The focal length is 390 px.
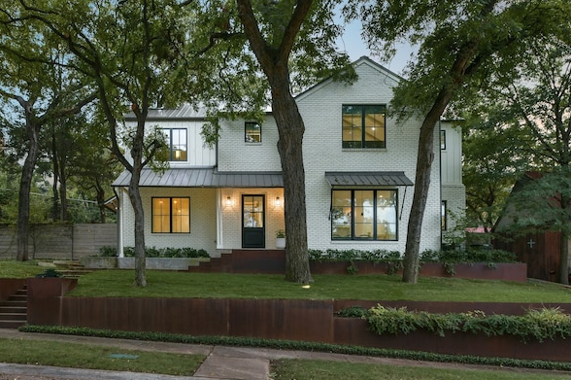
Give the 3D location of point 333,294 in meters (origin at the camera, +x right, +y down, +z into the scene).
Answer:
(1.22, 2.66, 9.83)

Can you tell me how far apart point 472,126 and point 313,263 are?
967 centimetres

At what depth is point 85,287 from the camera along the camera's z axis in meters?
10.1

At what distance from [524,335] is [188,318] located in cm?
742

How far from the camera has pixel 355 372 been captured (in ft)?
22.1

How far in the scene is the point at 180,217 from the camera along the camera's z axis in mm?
16581

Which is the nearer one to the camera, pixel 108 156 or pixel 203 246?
pixel 203 246

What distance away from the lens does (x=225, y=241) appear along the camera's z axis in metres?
16.1

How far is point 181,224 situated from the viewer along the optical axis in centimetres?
1653

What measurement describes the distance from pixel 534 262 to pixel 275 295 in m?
15.5

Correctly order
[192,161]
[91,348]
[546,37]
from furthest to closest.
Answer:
[192,161], [546,37], [91,348]

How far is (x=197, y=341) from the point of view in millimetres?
8419

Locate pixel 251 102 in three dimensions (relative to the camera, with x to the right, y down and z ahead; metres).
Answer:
(-1.27, -3.31, 14.79)

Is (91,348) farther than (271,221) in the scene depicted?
No

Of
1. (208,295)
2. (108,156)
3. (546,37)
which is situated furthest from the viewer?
(108,156)

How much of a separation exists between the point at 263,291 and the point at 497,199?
67.7 feet

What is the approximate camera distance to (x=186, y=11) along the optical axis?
12.4m

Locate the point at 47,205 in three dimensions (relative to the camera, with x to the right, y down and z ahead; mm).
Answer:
(-13951, 916, 22598)

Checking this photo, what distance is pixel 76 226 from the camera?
18.1m

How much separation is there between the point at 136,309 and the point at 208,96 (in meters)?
8.14

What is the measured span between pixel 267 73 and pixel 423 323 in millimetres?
7597

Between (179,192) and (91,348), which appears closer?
(91,348)

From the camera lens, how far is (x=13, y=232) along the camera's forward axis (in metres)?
17.8
